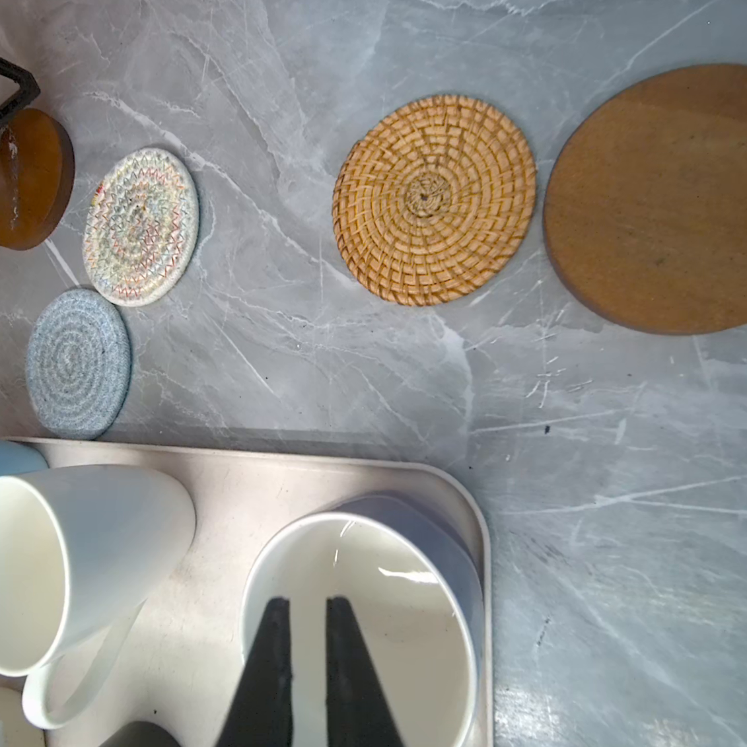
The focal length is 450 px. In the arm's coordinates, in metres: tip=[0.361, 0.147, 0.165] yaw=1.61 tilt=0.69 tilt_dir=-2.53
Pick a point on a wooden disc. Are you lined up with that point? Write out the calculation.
Wooden disc: at (707, 193)
Spot straight below the gripper: (393, 534)
Offset right in the image ≈ 0.121 m
Offset up in the image ≈ 0.128 m
Image right, in the arm's axes = (cos(yaw), sin(yaw)) = (cos(1.61), sin(1.61)) = (-0.039, 0.999)
Image up, in the arm's axes = (-sin(yaw), cos(yaw)) = (-0.999, -0.039)
Move = offset right × image right + offset up × image up = 0.121 × (-0.039, 0.999) + 0.128 × (-0.999, -0.039) = (-0.133, 0.116) m
New position = tip + move = (0.361, 0.147) + (-0.133, 0.116) = (0.228, 0.263) m
Length of the move = √((-0.133)² + 0.116²) = 0.176 m
Lined up (within 0.02 m)? 0.176 ≥ 0.02, so no
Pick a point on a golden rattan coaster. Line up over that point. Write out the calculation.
Golden rattan coaster: at (438, 179)
Spot straight below the gripper: (393, 534)
Offset right in the image ≈ 0.010 m
Offset up in the image ≈ 0.159 m
Image right, in the arm's axes = (cos(yaw), sin(yaw)) = (cos(1.61), sin(1.61)) = (-0.039, 0.999)
Image up, in the arm's axes = (-sin(yaw), cos(yaw)) = (-0.999, -0.039)
Move = offset right × image right + offset up × image up = 0.010 × (-0.039, 0.999) + 0.159 × (-0.999, -0.039) = (-0.159, 0.004) m
New position = tip + move = (0.361, 0.147) + (-0.159, 0.004) = (0.202, 0.151) m
Length of the move = √((-0.159)² + 0.004²) = 0.159 m
Lined up before moving (within 0.02 m)? 0.159 ≥ 0.02, so no
